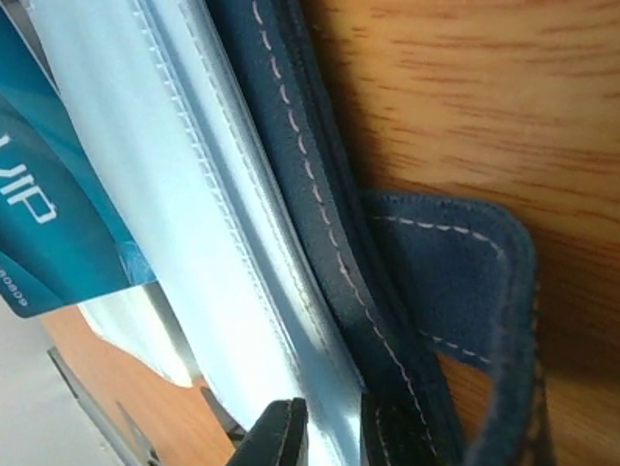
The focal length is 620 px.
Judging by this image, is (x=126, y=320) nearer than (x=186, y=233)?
No

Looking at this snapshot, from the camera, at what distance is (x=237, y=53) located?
6.9 cm

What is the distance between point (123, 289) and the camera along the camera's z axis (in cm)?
14.3

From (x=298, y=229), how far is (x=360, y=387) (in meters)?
0.03

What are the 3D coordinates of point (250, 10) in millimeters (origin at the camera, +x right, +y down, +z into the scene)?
(-6, -23, 63)

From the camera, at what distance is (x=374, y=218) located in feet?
0.23

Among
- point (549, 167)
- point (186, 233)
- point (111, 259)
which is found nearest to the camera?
point (549, 167)

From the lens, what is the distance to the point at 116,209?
0.13 meters

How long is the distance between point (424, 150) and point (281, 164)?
1.9 cm

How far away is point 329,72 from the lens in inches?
2.66

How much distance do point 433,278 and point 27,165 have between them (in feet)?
0.32

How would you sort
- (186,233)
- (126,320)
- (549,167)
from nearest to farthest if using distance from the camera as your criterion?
(549,167), (186,233), (126,320)

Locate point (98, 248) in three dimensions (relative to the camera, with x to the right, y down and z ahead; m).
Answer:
(-0.046, 0.003, 0.136)

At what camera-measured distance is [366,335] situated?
0.08 meters

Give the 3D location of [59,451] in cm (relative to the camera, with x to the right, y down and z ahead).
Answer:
(-30.8, 26.9, 77.0)

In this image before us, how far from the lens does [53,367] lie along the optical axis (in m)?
0.73

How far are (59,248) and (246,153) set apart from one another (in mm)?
82

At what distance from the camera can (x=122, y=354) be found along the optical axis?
0.30 metres

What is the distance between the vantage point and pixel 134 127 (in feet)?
0.30

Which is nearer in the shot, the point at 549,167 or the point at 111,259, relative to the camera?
the point at 549,167

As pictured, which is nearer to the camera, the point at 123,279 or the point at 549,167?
the point at 549,167

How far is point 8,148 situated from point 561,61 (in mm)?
118

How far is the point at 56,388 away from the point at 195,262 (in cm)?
72.1
